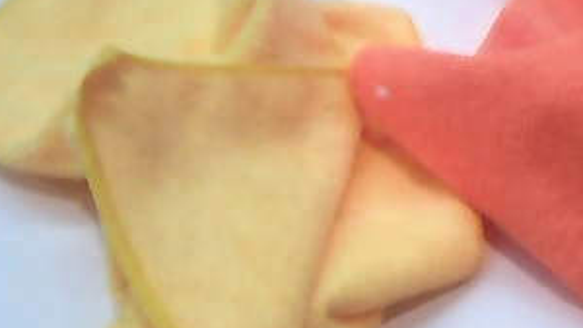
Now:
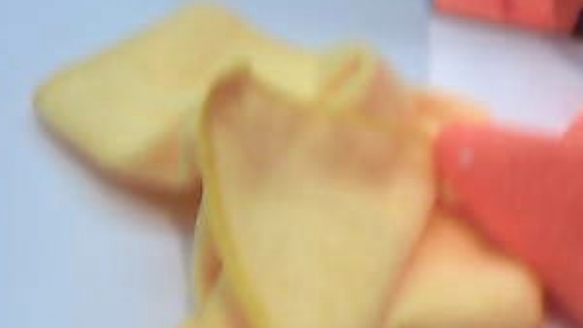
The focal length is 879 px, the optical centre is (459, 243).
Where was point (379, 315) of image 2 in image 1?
[306, 295]
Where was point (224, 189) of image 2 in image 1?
[116, 196]
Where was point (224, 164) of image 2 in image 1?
[114, 161]
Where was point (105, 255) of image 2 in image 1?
[22, 260]
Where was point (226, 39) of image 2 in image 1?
out of view
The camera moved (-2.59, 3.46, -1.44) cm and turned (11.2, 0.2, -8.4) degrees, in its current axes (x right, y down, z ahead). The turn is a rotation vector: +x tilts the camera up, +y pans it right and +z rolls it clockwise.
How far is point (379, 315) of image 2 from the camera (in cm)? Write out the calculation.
Match in image 1: (306, 295)
Lens distortion: small
With the camera's turn undone = (306, 295) rotated by (-11.2, -0.2, 8.4) degrees = (279, 447)
Shift in y = 447 - 315 = 132 px
Pixels from centre = 447 - 243 = 204 px
Depth = (focal length * move down - pixels from centre * move ahead) / shift = (879 * 3.46 - 204 * (-1.44)) / 132 = (3041.34 - (-293.76)) / 132 = 3335.1 / 132 = 25.3 cm
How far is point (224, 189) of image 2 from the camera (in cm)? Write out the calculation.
Match in image 1: (116, 196)
Lens distortion: small
With the camera's turn undone = (116, 196) rotated by (-11.2, -0.2, 8.4) degrees = (109, 318)
Shift in y = 318 - 189 = 129 px
Pixels from centre = 318 - 243 = 75 px
Depth = (focal length * move down - pixels from centre * move ahead) / shift = (879 * 3.46 - 75 * (-1.44)) / 129 = (3041.34 - (-108)) / 129 = 3149.34 / 129 = 24.4 cm
